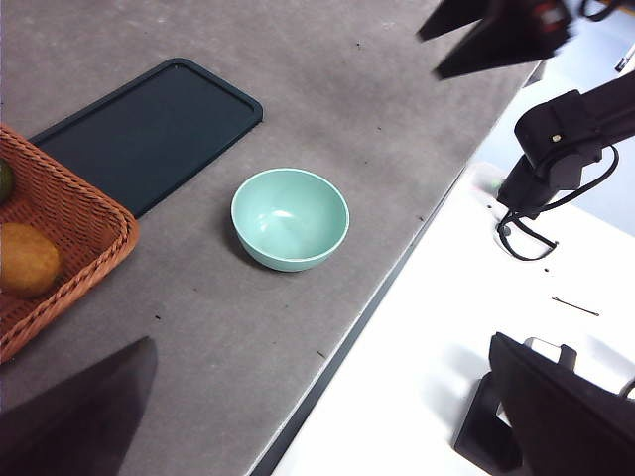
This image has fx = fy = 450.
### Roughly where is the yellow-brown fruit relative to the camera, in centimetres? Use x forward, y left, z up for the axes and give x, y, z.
(43.2, 30.6, 5.4)

